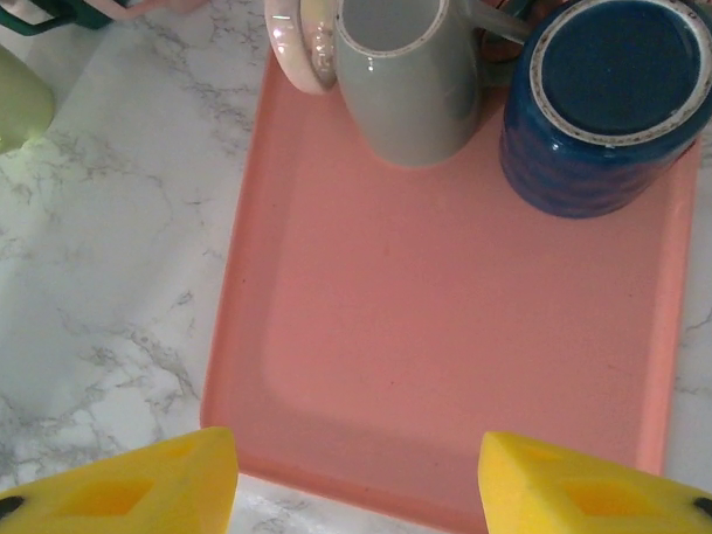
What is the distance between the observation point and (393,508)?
269mm

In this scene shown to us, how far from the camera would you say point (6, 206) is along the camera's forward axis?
0.39m

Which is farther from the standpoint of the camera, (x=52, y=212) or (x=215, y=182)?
(x=52, y=212)

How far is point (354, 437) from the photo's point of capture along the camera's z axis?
11.18 inches

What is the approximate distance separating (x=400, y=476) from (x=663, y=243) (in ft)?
0.66

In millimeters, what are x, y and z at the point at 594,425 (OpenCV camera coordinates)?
(131, 88, 250)

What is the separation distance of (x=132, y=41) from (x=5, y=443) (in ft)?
1.11

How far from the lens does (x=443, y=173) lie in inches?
11.53

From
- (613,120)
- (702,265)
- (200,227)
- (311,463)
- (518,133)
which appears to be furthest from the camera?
(200,227)

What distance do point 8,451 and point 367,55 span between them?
0.40m

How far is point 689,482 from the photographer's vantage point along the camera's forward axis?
0.24 meters

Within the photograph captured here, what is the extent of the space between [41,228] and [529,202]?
377 millimetres

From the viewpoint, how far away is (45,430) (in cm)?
34.8

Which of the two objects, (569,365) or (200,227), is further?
(200,227)

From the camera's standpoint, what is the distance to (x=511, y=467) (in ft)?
0.24

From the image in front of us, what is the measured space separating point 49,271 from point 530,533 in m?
0.41

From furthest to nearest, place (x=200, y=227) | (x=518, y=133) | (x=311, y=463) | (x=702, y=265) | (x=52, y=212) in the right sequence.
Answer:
(x=52, y=212)
(x=200, y=227)
(x=311, y=463)
(x=702, y=265)
(x=518, y=133)

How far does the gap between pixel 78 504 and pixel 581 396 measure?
0.833 ft

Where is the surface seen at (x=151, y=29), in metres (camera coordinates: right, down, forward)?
(-0.167, -0.194, 0.375)

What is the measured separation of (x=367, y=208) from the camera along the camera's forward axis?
0.30 metres

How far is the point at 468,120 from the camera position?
0.27 metres

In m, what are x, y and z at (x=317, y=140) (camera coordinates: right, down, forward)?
(-0.027, -0.087, 0.319)

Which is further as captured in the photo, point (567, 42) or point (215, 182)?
point (215, 182)
